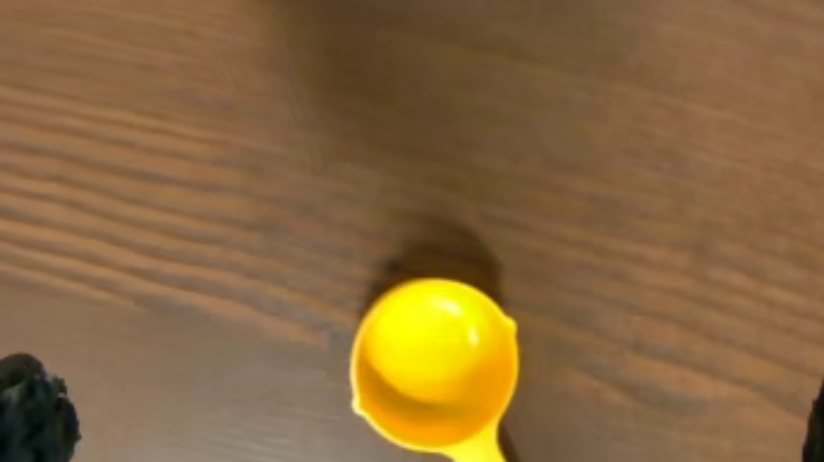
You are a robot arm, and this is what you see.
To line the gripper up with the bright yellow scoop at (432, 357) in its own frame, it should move 5 millimetres to the left and 151 millimetres down.
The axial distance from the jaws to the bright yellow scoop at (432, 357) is 176 millimetres.
